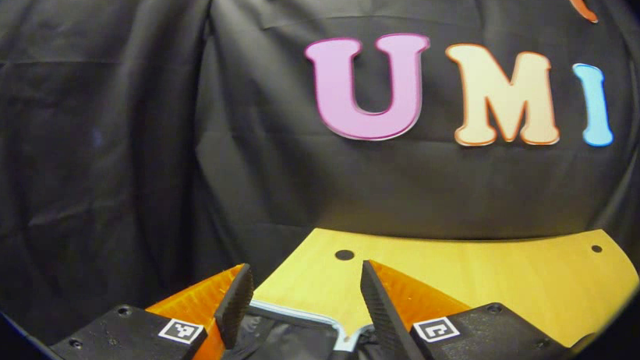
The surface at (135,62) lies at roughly forty-seven centimetres from the camera.
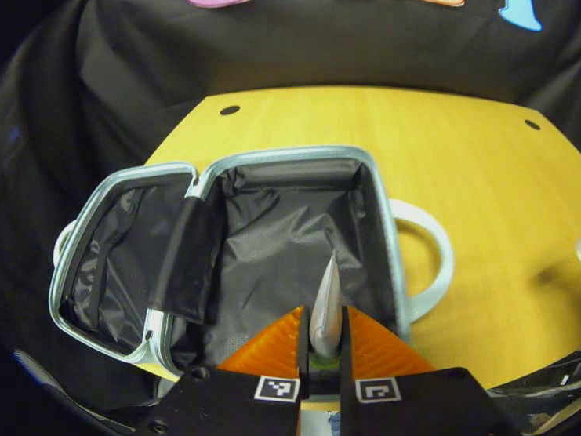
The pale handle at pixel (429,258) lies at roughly twenty-seven centimetres from the camera.
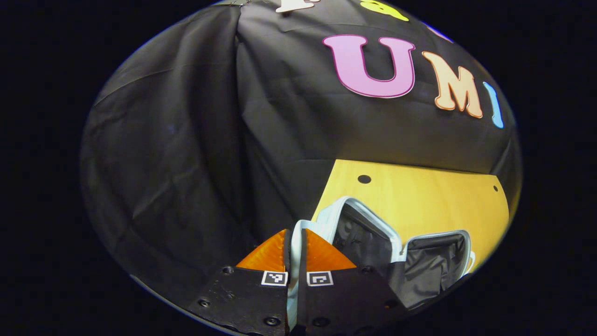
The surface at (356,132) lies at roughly fifty-five centimetres from the camera.
